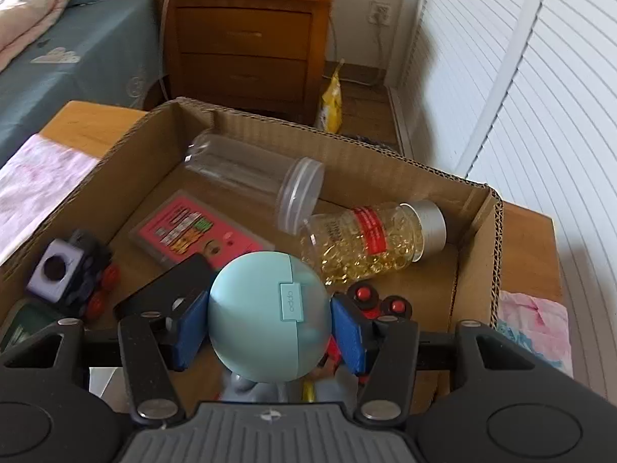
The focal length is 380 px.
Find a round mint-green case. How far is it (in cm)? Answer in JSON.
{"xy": [269, 317], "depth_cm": 12.4}
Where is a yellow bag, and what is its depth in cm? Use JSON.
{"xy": [332, 102], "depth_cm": 87.9}
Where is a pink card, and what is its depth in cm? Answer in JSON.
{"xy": [199, 232], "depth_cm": 25.3}
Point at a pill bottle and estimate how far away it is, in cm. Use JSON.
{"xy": [375, 242], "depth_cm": 21.5}
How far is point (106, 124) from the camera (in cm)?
37.5
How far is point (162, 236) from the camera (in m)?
0.25
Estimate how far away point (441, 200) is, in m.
0.24
